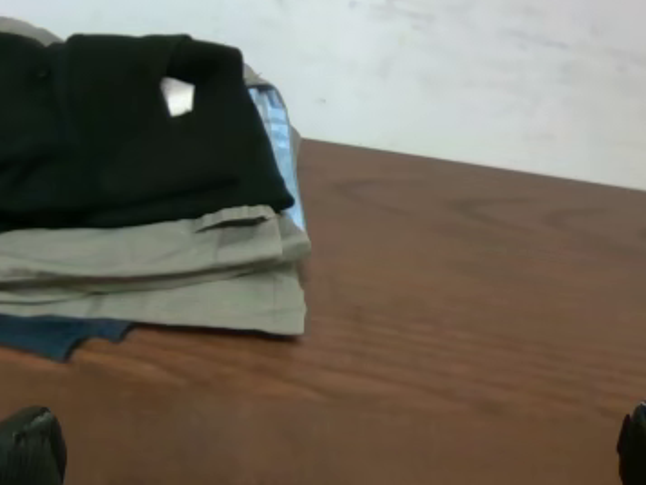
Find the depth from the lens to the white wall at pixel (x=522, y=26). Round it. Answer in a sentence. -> The white wall at pixel (x=522, y=26) sits 55 cm from the camera.
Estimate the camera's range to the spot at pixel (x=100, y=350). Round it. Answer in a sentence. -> The spot at pixel (x=100, y=350) is at a depth of 33 cm.
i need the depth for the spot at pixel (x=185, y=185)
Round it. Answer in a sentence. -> In this image, the depth of the spot at pixel (x=185, y=185) is roughly 34 cm.
